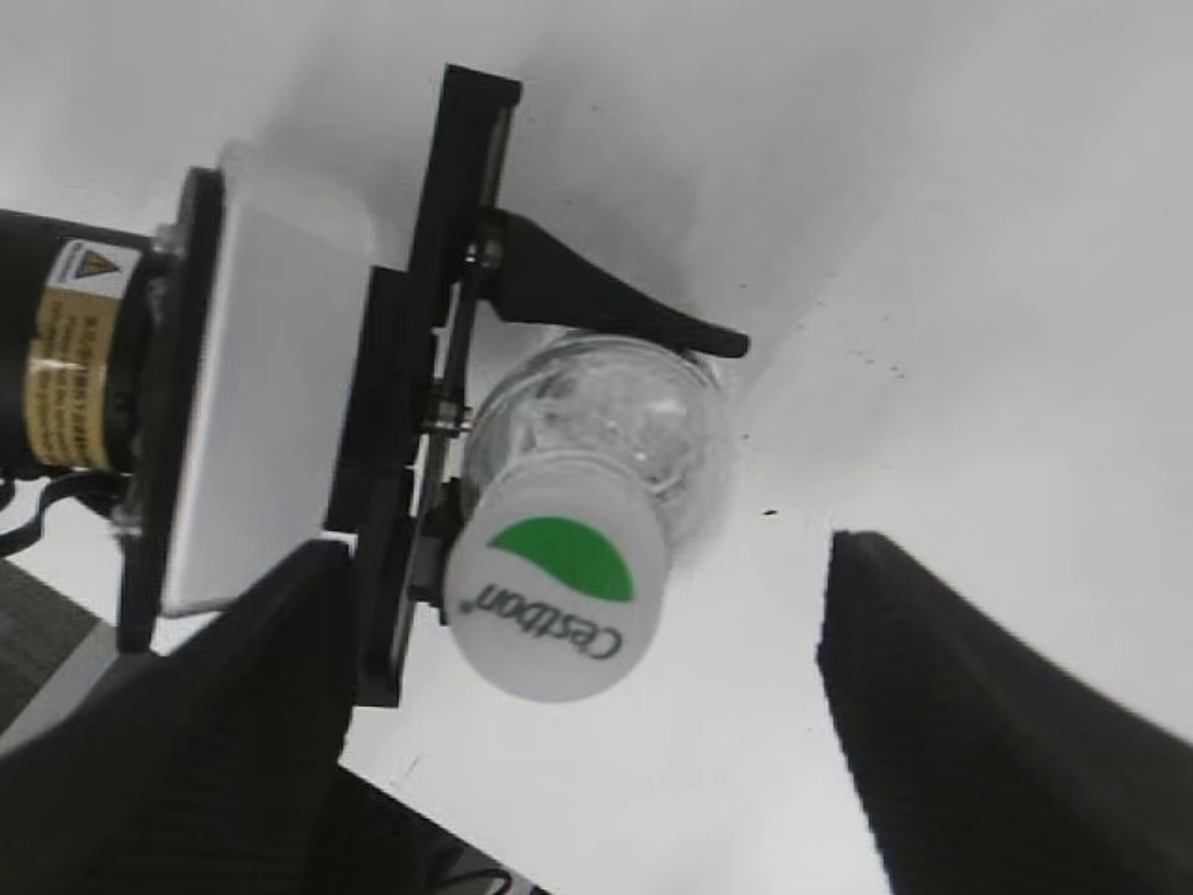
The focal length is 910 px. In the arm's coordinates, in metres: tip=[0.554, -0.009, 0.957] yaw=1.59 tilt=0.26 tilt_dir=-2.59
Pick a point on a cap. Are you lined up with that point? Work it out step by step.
Cap: at (554, 605)
Going straight down, the gripper lands at: (591, 605)
Offset right in the picture ~ -0.005 m
Offset up in the picture ~ 0.001 m
Picture right, in the arm's axes = (cos(yaw), sin(yaw)) = (cos(1.59), sin(1.59)) = (-0.019, 1.000)
Picture up, in the arm's axes = (-sin(yaw), cos(yaw)) = (-1.000, -0.019)
Move = offset right * picture right + offset up * picture up = -0.005 * (-0.019, 1.000) + 0.001 * (-1.000, -0.019) = (-0.001, -0.005) m
Goal = tip + move = (0.554, -0.009) + (-0.001, -0.005) = (0.553, -0.014) m
Distance to move = sqrt((-0.001)**2 + (-0.005)**2) = 0.005 m
Lined up (within 0.02 m)? 0.005 < 0.02, so yes
